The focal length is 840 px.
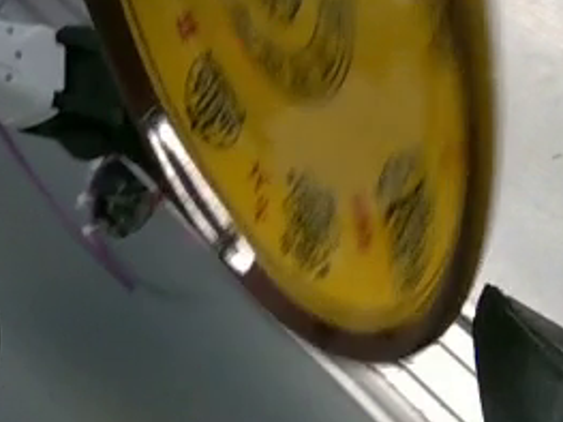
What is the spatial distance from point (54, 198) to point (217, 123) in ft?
2.081

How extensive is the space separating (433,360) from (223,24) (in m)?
0.420

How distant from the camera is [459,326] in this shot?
0.558 m

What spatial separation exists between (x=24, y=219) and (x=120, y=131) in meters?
0.246

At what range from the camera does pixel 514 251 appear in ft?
1.796

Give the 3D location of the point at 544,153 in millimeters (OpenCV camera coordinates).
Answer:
(170, -37, 548)

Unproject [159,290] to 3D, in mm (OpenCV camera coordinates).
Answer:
(-103, 66, 705)

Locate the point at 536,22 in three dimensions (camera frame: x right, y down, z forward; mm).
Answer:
(171, -126, 567)

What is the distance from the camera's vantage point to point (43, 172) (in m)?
0.814

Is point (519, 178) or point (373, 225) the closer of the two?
point (373, 225)

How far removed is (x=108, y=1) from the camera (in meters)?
0.208

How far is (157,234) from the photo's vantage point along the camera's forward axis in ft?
2.353

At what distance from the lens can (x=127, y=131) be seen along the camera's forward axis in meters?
0.628

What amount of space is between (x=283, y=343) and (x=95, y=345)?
197 millimetres

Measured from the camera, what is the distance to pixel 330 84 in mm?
156

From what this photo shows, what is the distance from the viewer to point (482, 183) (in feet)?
0.358

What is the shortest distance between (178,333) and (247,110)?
51.9 cm

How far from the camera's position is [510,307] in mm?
132

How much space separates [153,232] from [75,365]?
0.141 m
